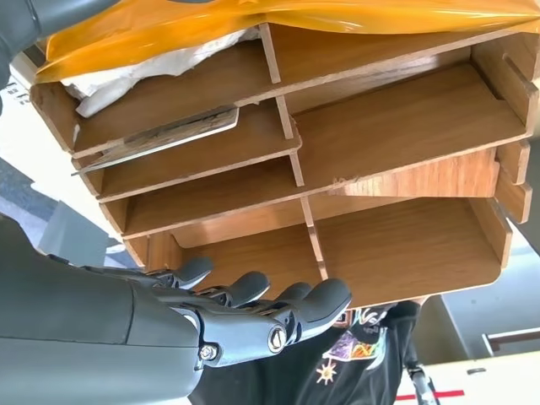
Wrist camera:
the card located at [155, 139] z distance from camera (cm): 15.8
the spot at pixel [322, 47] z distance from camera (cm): 15.4
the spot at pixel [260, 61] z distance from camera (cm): 15.8
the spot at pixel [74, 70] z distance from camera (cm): 15.0
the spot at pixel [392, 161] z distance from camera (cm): 17.6
